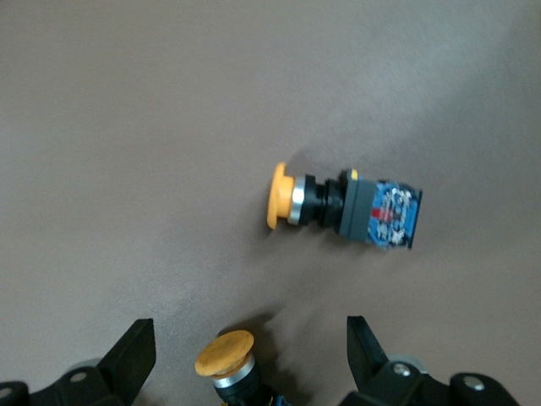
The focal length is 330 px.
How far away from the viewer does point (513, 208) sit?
0.635ft

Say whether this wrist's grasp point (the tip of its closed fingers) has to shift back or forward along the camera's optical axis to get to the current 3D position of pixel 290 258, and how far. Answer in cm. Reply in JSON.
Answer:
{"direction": "forward", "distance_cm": 5.0}

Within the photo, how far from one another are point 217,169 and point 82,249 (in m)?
0.116

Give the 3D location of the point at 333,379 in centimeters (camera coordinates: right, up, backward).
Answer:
(4.1, -11.6, -21.6)

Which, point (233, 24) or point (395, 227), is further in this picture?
point (233, 24)

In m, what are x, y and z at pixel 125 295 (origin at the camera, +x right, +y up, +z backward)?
(-0.105, -0.065, -0.232)

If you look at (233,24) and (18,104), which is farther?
(18,104)

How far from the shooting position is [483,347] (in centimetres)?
20.1

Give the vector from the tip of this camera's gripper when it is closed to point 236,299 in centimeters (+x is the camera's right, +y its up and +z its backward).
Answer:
(-1.4, -0.5, -5.7)

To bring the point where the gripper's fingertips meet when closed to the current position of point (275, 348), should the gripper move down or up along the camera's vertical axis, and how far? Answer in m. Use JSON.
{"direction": "down", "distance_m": 0.037}

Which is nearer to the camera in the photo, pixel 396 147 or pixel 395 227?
pixel 395 227

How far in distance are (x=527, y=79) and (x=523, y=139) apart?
0.035 meters

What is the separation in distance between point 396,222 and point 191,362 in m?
0.169

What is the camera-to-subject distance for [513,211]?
19.4 centimetres

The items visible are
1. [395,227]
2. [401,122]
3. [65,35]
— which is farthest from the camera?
[65,35]

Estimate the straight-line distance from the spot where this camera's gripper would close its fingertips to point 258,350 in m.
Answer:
0.070

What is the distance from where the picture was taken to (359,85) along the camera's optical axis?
0.659ft

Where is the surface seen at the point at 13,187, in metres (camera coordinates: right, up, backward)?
(-0.190, 0.012, -0.237)

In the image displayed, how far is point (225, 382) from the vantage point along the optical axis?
0.196 metres

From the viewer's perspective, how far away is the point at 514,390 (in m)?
0.200

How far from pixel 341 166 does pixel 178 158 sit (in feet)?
0.351

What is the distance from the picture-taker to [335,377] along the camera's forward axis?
0.216 metres

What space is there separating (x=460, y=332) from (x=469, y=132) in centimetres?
12.4

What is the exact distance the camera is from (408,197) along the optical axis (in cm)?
17.4

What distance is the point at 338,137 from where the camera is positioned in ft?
0.673

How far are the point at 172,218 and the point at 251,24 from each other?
0.450 feet

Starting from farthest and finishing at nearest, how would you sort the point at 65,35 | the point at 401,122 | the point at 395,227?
the point at 65,35 > the point at 401,122 > the point at 395,227
